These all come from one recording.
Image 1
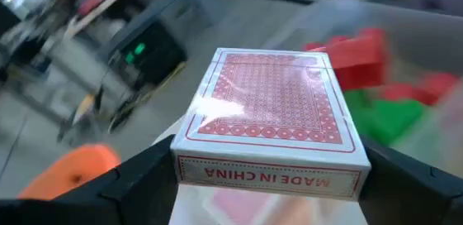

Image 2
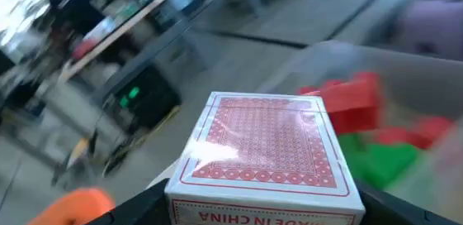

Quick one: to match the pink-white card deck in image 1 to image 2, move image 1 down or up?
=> Down
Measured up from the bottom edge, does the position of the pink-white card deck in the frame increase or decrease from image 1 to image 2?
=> Decrease
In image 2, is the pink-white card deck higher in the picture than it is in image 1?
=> No
